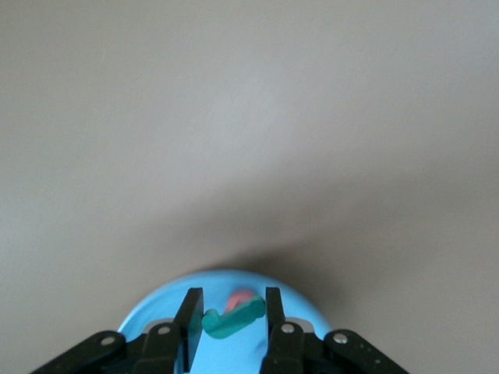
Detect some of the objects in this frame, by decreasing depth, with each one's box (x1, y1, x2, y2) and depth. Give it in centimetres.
- blue plate: [119, 270, 331, 374], 25.8 cm
- pink object: [225, 290, 255, 312], 24.0 cm

